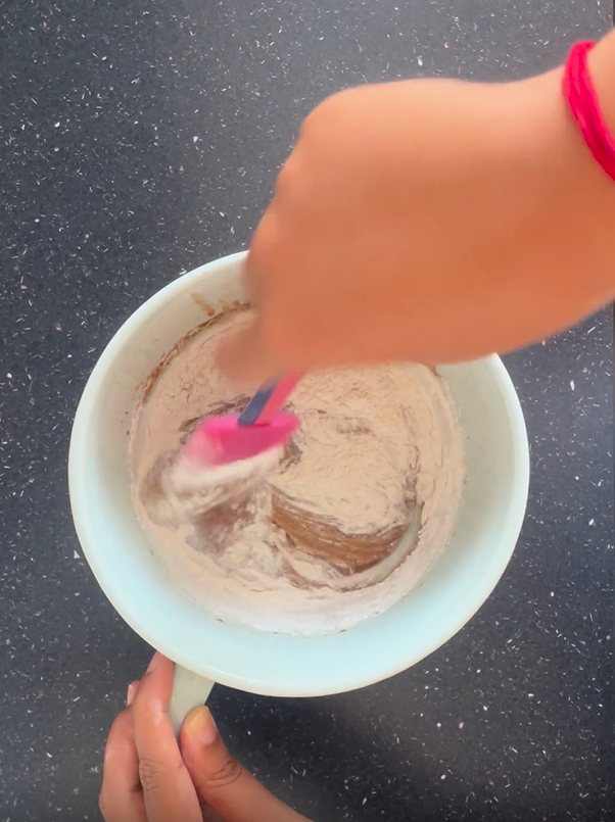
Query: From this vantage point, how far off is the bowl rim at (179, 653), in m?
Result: Depth: 0.452 metres.
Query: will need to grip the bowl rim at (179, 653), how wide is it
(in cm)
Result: 19.3 centimetres wide.
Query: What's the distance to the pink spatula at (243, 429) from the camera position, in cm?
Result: Approximately 50.4 centimetres.
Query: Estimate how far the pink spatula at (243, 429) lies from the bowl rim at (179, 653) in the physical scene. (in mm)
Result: About 111 millimetres, straight-line.
